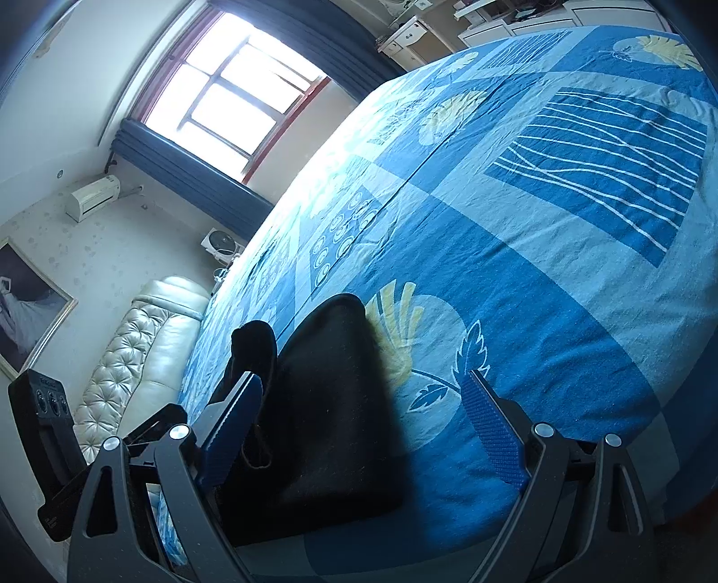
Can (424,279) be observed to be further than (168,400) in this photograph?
No

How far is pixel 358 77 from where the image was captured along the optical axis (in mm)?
2292

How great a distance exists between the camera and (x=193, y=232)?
277.9cm

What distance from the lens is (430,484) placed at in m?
0.115

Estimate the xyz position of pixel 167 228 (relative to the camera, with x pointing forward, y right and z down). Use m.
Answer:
(2.478, -2.233, -0.811)

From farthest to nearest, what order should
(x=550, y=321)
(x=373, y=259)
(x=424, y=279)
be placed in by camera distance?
(x=373, y=259)
(x=424, y=279)
(x=550, y=321)

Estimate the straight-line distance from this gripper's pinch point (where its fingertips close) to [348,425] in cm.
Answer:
3.4

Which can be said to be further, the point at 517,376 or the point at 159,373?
the point at 159,373

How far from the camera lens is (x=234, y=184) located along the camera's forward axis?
106.10 inches

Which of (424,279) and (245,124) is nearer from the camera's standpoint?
(424,279)

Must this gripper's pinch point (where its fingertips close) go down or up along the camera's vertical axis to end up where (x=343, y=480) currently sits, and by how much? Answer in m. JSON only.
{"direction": "down", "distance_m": 0.055}

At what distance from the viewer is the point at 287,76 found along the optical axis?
2.351 metres

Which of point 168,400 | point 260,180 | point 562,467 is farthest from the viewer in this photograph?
point 260,180

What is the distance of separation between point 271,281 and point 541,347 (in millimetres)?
592

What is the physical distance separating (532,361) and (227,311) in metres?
1.070

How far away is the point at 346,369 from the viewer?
0.556ft

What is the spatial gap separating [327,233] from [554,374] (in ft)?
1.317

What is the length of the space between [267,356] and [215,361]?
26.87 inches

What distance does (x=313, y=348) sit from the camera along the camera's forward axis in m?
0.203

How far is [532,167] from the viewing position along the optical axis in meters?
0.158

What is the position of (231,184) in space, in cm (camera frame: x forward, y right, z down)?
(267.7, -149.5, -131.1)

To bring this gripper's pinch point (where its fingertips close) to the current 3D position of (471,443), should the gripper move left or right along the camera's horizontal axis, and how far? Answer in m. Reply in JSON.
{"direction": "right", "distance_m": 0.052}

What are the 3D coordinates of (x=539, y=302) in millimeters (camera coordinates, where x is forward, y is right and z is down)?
(119, 91, 2)

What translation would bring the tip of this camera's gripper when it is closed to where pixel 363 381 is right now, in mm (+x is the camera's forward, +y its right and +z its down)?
(30, 0, 13)

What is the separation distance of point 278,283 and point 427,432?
472mm

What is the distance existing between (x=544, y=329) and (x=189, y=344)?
1813mm

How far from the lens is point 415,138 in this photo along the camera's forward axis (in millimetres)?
367
